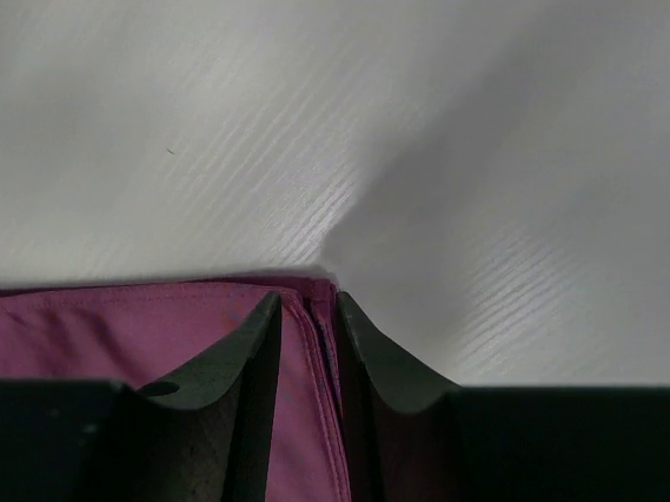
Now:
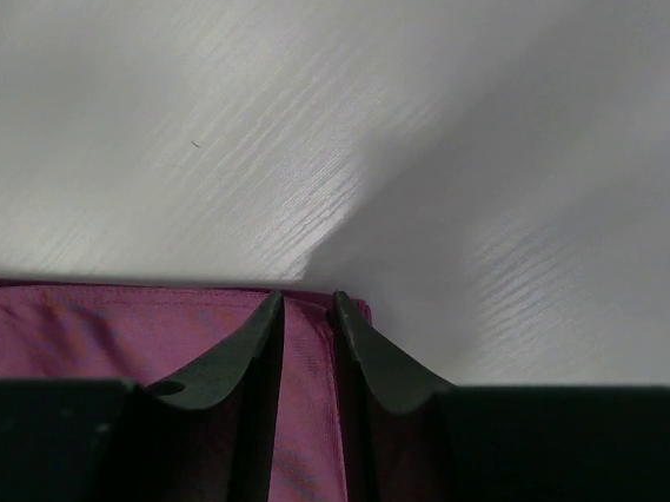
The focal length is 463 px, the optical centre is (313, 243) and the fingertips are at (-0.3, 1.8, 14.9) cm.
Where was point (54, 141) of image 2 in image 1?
[49, 161]
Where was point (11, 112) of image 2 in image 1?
[8, 138]
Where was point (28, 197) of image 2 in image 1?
[27, 212]
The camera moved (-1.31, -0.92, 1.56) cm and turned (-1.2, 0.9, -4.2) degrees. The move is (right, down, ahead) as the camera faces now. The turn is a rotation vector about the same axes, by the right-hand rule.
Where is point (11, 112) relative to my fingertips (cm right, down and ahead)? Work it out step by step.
Match in image 1: (8, 138)
Lens distortion: small
With the camera's turn undone = (8, 138) rotated by (1.2, -0.9, 4.2) degrees = (5, 104)
Disparity in y = 104 - 112 = -8 px, too small to triangulate
Depth ≈ 17.6 cm
Right of the camera ≈ -11.7 cm
Down from the camera ≈ -5.0 cm
From the fingertips = (right, down, depth) - fingertips = (-11.7, -5.0, 17.6) - (-0.3, 1.8, 14.9) = (-11.4, -6.8, 2.7) cm
Would the fingertips close on that exact spot? no
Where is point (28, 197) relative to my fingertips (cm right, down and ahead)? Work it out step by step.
Match in image 1: (27, 212)
Lens distortion: small
With the camera's turn undone = (27, 212) rotated by (1.2, -0.9, 4.2) degrees = (20, 180)
Disparity in y = 180 - 197 = -17 px
Pixels from centre = 180 - 243 = -63 px
Depth = (focal length · move down - pixels from centre · move ahead) / disparity = (463 · (-0.92) - (-63) · 1.56) / (-17) = (-425.96 - (-98.28)) / (-17) = -327.68 / (-17) = 19.3 cm
Right of the camera = (x - centre x) · depth / focal length = (28 - 313) · 19.3 / 463 = -11.9 cm
Down from the camera = (y - centre y) · depth / focal length = (197 - 243) · 19.3 / 463 = -1.9 cm
From the fingertips = (right, down, depth) - fingertips = (-11.9, -1.9, 19.3) - (-0.3, 1.8, 14.9) = (-11.6, -3.7, 4.4) cm
Would the fingertips close on that exact spot? no
